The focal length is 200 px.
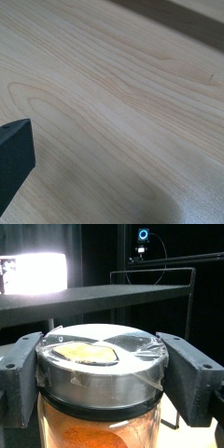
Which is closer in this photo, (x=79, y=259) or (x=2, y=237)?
(x=2, y=237)

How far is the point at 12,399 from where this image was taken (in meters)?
0.068

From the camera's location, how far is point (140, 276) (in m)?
1.521

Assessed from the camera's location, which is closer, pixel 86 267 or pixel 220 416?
pixel 220 416

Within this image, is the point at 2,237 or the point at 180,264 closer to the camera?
the point at 180,264

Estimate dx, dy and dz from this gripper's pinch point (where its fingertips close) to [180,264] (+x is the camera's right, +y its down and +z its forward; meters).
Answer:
(0.406, -0.429, 1.160)

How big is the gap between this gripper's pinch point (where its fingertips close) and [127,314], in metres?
1.478

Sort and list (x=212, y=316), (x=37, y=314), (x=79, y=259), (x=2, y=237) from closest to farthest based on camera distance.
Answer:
(x=37, y=314) → (x=212, y=316) → (x=2, y=237) → (x=79, y=259)

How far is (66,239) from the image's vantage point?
2.228m

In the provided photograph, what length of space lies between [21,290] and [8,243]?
0.514 m

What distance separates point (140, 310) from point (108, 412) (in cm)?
150.1

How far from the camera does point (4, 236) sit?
175.9 cm

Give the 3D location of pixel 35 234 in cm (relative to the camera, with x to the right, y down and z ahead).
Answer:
(-77.4, -103.9, 197.1)

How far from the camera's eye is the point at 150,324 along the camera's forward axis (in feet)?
4.934

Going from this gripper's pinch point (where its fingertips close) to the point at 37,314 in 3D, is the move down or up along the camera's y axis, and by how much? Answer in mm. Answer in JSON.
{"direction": "up", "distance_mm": 27}

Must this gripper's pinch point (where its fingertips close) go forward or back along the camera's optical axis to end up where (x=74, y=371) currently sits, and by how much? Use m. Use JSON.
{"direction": "back", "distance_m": 0.043}

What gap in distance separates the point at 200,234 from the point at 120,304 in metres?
1.213

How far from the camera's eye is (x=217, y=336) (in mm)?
1218

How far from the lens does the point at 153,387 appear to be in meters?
0.083

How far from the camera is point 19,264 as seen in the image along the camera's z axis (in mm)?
1678

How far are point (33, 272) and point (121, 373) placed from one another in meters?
1.919

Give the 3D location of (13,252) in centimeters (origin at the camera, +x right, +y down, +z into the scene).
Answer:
(-95.6, -81.8, 184.7)

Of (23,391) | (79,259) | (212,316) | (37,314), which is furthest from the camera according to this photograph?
(79,259)

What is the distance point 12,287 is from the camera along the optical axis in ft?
5.512

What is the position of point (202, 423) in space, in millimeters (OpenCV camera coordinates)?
(34, 33, 82)

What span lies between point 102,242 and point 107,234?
0.251ft

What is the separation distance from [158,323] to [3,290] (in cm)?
131.1
